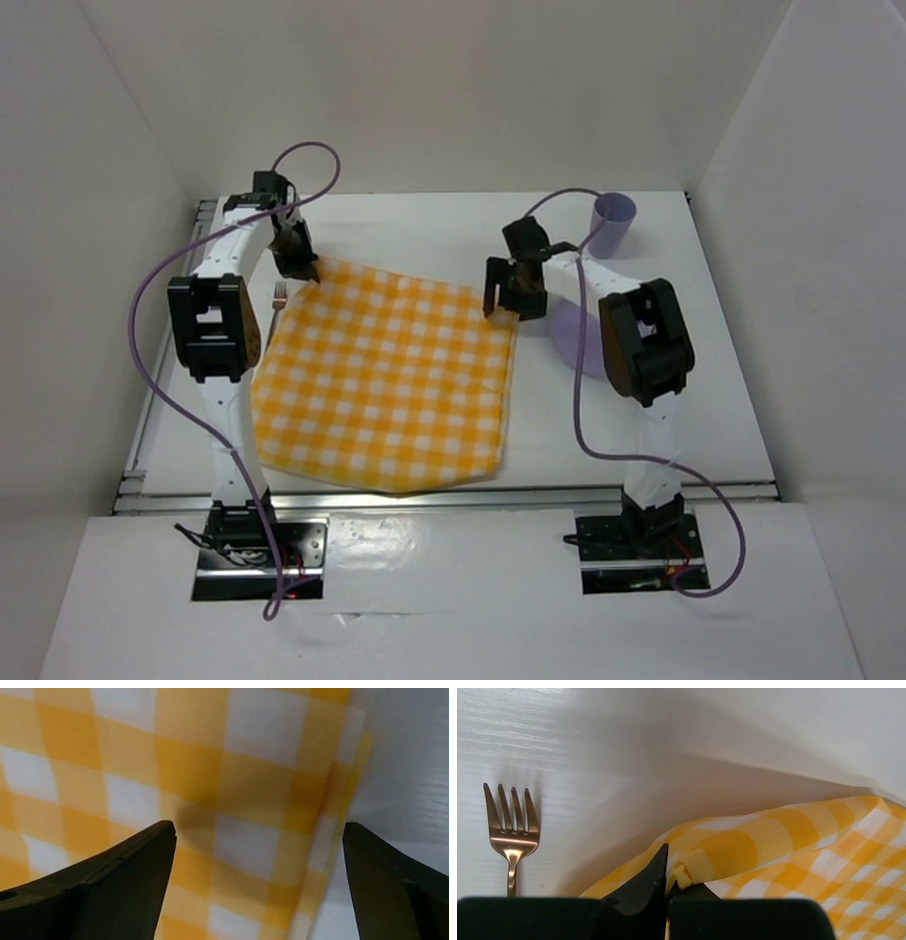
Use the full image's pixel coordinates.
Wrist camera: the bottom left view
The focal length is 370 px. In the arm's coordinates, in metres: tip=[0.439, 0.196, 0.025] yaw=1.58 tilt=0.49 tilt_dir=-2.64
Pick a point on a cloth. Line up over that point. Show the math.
Cloth: pixel (151, 747)
Where the gripper would land: (258, 830)
Offset right in the image ≈ -0.042 m
Offset up in the image ≈ 0.032 m
Image right, in the arm's axes = (cos(yaw), sin(yaw)) = (cos(1.58), sin(1.58)) = (-0.009, 1.000)
Image up, in the arm's axes = (-sin(yaw), cos(yaw)) = (-1.000, -0.009)
Move = offset right × image right + offset up × image up = -0.042 × (-0.009, 1.000) + 0.032 × (-1.000, -0.009) = (-0.032, -0.042) m
Target = tip + move = (0.439, 0.196) + (-0.032, -0.042) = (0.407, 0.154) m
Length of the move = √((-0.032)² + (-0.042)²) = 0.053 m
Lined up already (within 0.02 m)? 0.053 ≥ 0.02, so no
